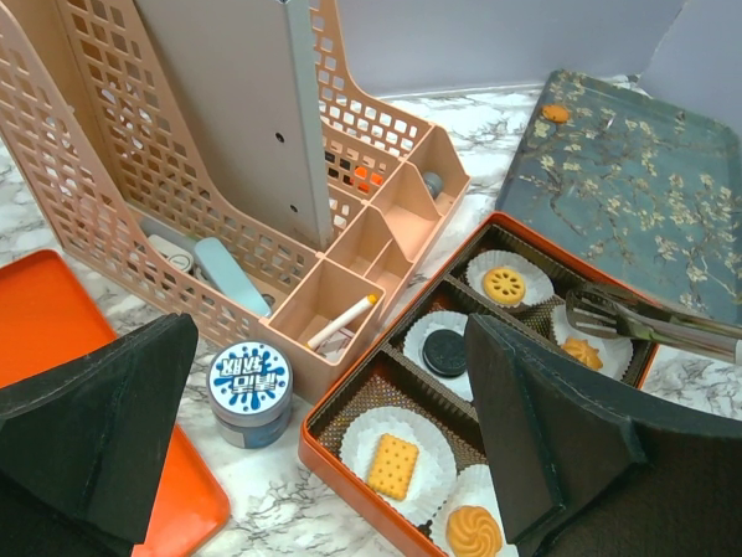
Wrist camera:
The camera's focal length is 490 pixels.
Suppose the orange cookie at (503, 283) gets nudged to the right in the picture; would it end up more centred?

no

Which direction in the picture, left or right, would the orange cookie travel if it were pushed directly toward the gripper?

left

